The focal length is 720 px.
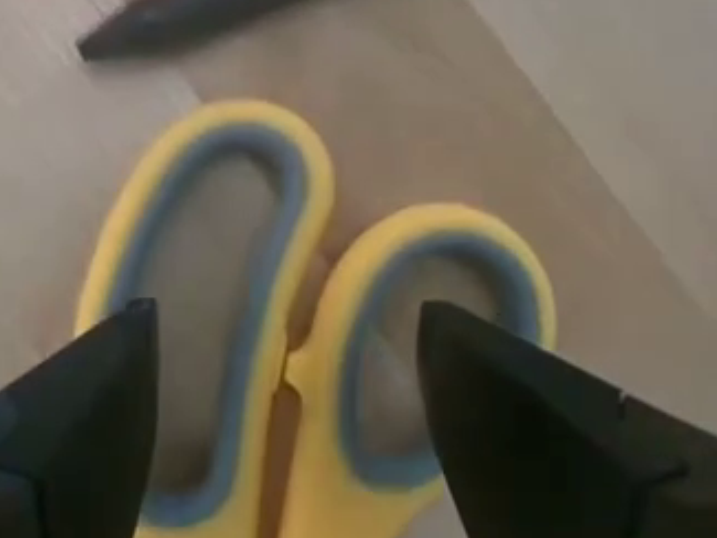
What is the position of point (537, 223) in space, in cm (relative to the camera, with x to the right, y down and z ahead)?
(3.0, -0.8, 12.9)

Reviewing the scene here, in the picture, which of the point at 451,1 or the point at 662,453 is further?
the point at 451,1

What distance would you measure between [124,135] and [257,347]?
4.1cm

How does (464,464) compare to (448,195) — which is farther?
(448,195)

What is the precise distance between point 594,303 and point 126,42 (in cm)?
9.0

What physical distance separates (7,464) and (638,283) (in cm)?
10.9

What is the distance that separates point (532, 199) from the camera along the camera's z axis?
129 mm

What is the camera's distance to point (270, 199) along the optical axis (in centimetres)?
11.7

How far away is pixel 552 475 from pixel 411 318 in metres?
0.05

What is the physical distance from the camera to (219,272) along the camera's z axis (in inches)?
4.56

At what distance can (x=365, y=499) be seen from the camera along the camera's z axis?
117mm

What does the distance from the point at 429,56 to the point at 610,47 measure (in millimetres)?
32

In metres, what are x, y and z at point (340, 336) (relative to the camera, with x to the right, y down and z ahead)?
(-0.003, 0.010, 0.115)

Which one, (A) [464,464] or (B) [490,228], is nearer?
(A) [464,464]

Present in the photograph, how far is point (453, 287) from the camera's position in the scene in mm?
124

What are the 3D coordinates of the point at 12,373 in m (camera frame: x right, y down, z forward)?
(-0.056, 0.017, 0.109)

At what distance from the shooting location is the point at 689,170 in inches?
5.33

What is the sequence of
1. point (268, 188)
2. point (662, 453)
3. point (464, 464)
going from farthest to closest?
point (268, 188)
point (464, 464)
point (662, 453)

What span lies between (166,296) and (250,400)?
0.02 meters

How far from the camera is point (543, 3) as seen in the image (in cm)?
12.8

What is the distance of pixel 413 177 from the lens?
124mm

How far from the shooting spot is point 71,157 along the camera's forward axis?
11.1 centimetres

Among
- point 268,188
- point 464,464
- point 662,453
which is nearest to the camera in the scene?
point 662,453
